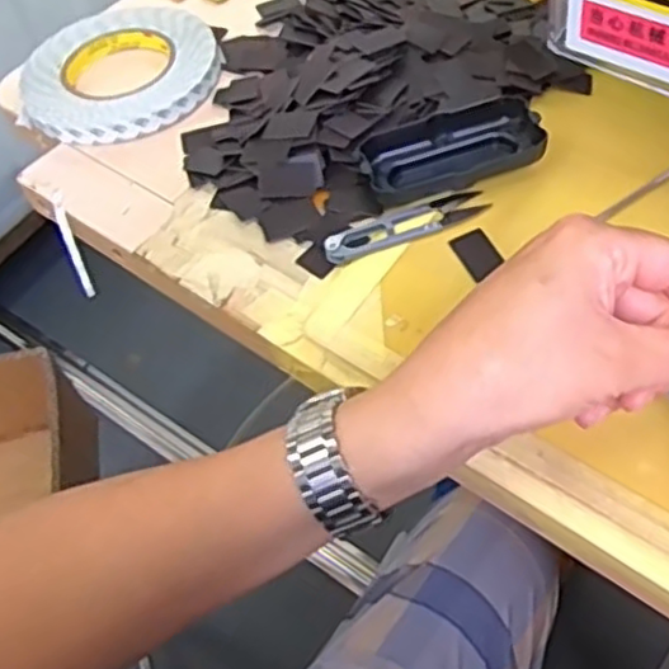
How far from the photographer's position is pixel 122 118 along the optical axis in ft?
1.87

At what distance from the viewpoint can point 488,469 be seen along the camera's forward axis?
40.8cm

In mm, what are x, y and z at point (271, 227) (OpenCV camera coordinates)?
(-39, -66, 505)

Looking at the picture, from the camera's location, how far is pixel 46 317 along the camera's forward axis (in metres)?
1.50

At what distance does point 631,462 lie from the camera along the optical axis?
1.264ft

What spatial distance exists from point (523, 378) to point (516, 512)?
0.12 meters

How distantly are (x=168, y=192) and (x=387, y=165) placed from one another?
0.480 feet

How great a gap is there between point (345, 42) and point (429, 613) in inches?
15.24

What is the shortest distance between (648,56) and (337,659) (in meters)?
0.42

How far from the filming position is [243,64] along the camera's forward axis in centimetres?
61.1

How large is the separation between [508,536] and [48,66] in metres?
0.49

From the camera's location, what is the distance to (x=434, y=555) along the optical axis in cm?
59.6

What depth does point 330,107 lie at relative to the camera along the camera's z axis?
0.51 metres

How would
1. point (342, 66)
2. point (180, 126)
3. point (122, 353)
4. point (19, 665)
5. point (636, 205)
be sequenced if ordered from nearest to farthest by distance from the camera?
point (19, 665), point (636, 205), point (342, 66), point (180, 126), point (122, 353)

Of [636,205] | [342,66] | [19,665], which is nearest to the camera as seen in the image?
[19,665]

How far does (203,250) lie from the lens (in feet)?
1.68

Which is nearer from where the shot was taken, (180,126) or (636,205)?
(636,205)

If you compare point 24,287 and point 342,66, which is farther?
point 24,287

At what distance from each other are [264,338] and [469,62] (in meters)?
0.24

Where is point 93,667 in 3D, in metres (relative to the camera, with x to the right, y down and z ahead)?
(-0.095, 0.131, 0.362)

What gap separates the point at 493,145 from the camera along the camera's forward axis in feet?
1.66

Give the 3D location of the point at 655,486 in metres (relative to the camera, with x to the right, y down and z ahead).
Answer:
(0.149, 0.070, 0.380)

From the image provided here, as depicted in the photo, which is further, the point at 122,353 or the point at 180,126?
the point at 122,353
